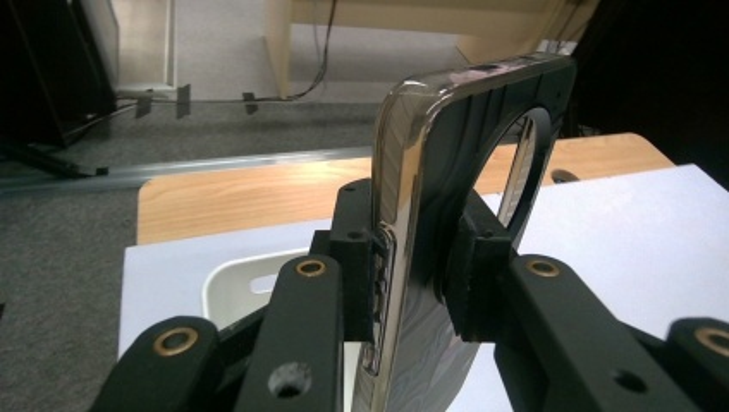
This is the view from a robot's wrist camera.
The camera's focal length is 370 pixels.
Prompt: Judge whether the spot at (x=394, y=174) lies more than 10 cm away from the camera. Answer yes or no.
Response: no

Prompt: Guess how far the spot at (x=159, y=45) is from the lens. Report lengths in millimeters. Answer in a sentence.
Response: The camera is separated from the spot at (x=159, y=45) by 1750 mm.

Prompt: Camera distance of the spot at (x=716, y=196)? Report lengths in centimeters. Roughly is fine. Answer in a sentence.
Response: Along the camera's viewing axis, the spot at (x=716, y=196) is 55 cm out.

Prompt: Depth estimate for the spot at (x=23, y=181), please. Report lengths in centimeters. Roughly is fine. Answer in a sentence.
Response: The depth of the spot at (x=23, y=181) is 114 cm.

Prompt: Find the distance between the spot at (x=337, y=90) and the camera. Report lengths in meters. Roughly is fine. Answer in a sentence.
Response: In camera coordinates, the spot at (x=337, y=90) has a depth of 1.76 m.

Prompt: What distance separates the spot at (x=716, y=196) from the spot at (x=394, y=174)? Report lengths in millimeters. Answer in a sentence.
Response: The estimated distance from the spot at (x=394, y=174) to the spot at (x=716, y=196) is 704 mm.

